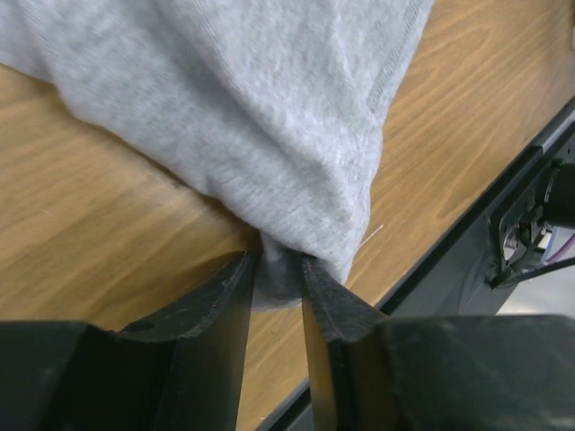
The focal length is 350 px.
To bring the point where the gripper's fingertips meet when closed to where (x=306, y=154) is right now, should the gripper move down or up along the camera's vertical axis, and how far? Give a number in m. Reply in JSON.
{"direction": "up", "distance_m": 0.040}

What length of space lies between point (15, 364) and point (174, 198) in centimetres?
10.0

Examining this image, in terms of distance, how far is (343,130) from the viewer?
0.15 metres

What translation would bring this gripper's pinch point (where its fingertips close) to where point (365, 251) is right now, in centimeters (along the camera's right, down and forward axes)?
(4.9, 0.2, 5.2)

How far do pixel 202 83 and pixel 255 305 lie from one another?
94 mm

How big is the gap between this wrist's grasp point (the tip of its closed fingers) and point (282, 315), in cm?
3.9

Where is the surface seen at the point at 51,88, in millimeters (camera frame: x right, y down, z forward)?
(-68, -37, 98)

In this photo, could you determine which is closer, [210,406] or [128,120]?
[210,406]

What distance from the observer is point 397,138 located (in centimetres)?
19.7

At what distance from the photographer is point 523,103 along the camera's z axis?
287 millimetres

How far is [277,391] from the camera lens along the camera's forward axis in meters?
0.18

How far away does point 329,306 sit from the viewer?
8.6 cm

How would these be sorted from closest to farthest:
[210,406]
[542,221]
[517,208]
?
[210,406]
[517,208]
[542,221]

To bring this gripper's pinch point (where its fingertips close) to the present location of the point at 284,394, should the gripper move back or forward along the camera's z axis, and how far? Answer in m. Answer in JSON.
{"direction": "forward", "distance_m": 0.038}

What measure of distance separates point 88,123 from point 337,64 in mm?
92

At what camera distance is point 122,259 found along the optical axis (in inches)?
4.76

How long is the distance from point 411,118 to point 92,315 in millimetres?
184

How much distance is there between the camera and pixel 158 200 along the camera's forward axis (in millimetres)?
124

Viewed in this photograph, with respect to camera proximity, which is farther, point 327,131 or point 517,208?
point 517,208

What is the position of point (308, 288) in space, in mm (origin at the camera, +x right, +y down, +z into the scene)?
(5, 20, 101)

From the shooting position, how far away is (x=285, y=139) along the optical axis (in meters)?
0.12

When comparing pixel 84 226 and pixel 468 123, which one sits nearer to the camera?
pixel 84 226

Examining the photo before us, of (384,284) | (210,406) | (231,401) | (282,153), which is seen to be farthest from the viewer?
(384,284)

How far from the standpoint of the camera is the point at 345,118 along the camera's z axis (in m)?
0.15

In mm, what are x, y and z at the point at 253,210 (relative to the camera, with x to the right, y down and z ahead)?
(-13, -4, 128)

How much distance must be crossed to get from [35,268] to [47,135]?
0.04 meters

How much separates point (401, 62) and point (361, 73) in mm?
32
